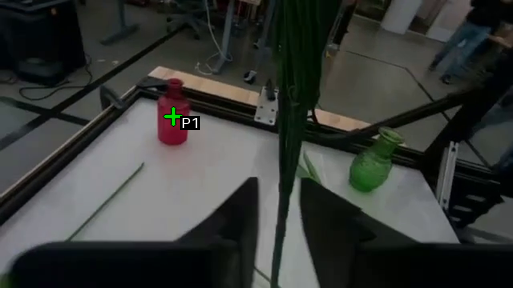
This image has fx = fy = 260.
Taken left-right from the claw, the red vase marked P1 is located 16.6 cm left.
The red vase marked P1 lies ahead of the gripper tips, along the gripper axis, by 36.5 cm.
